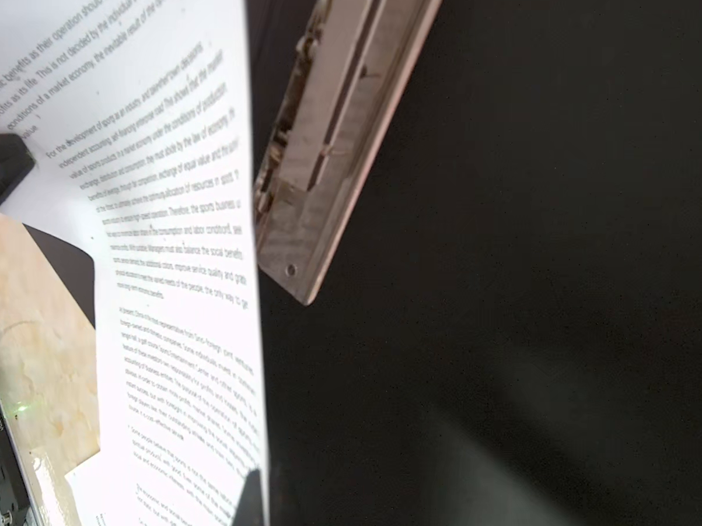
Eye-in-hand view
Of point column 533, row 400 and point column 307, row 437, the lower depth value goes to point column 533, row 400.
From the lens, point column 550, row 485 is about 100 millimeters away.
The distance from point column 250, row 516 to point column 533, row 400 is 67 millimeters.
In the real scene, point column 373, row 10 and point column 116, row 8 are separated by 80 millimeters, point to point.
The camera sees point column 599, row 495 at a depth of 96 millimeters.
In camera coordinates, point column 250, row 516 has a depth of 73 millimeters.
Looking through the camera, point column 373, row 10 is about 90 millimeters away.
